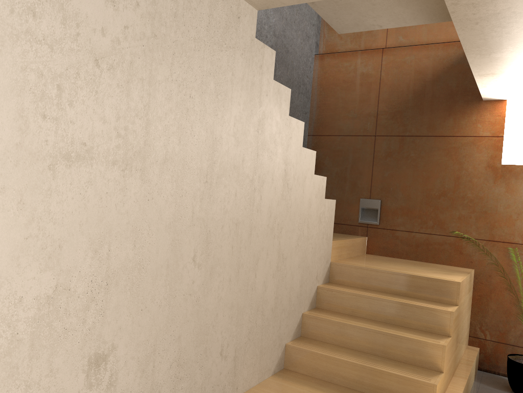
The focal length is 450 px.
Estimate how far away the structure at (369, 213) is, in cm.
483.7
